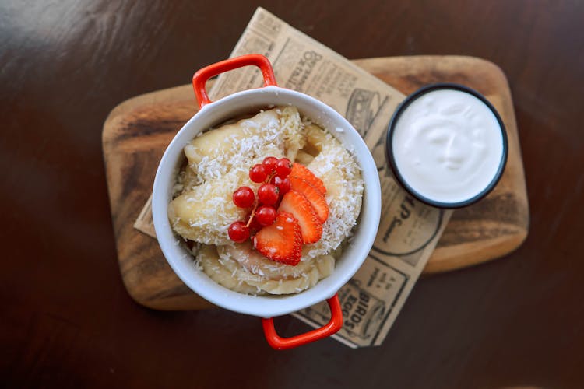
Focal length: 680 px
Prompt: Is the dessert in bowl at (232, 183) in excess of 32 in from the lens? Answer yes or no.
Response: No.

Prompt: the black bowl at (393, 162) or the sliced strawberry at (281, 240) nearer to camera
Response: sliced strawberry

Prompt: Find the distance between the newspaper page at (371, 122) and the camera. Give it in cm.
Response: 47.0

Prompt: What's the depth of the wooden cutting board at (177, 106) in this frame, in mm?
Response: 469

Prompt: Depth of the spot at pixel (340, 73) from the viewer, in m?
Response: 0.471

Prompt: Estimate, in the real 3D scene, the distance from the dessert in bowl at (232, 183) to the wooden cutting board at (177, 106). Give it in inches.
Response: 4.4

